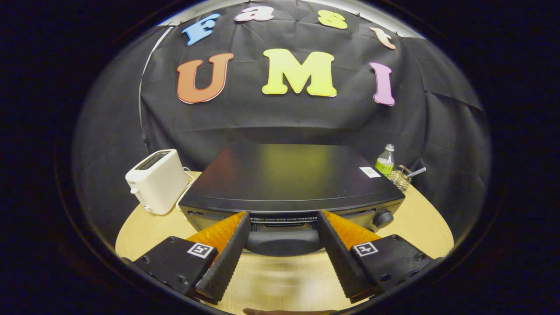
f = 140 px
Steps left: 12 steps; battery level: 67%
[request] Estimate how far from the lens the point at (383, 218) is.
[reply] That's 154 millimetres.
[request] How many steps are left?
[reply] There are 12 steps left.
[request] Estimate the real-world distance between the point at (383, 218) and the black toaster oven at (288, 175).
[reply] ~162 millimetres
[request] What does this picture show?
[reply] A fisheye view past two gripper fingers shows a large black box-shaped appliance on a wooden table, with a white toaster and a bottle beside it and colourful letters reading "Fast UMI" on a black curtain behind.
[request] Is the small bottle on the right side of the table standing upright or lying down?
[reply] The bottle is standing upright.
